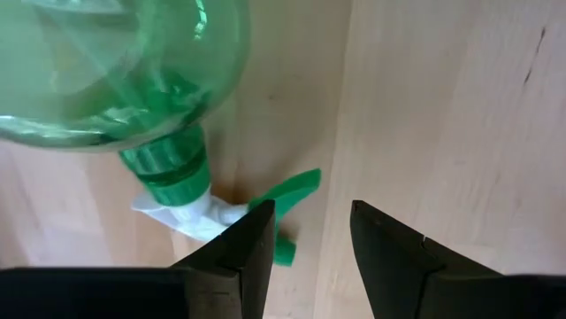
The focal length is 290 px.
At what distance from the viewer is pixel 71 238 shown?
0.618ft

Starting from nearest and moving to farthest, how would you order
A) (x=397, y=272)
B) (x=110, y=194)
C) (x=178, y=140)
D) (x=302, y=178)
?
(x=397, y=272)
(x=178, y=140)
(x=302, y=178)
(x=110, y=194)

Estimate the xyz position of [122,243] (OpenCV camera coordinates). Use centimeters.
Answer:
(-10.6, 5.2, 18.4)

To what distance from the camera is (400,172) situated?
0.455 ft

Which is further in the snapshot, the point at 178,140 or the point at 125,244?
the point at 125,244

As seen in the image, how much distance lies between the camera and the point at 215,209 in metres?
0.144

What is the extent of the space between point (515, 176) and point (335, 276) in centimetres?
10.7

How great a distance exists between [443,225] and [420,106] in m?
0.066

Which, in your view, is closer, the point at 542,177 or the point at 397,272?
the point at 397,272

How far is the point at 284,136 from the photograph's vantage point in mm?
139

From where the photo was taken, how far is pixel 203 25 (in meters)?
0.121

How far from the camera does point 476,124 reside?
0.124 meters

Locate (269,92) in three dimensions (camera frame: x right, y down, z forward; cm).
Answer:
(-0.7, -3.2, 13.1)

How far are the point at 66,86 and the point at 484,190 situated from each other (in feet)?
0.669

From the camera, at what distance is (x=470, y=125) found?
0.125 meters

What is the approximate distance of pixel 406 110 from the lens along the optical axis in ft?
0.414

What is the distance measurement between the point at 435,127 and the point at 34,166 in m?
0.219
